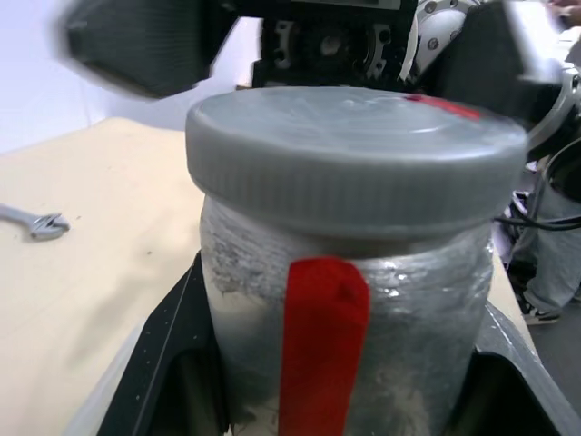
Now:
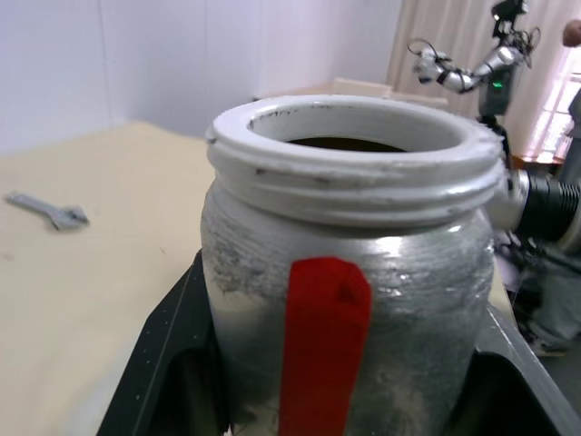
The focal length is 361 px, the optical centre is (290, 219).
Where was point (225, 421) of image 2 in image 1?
on the gripper
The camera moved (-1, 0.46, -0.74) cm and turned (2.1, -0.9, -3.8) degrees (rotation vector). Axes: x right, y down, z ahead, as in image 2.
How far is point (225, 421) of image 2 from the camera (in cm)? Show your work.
In image 1: it moves with the camera, so can't triangulate
Estimated depth ≈ 6.5 cm
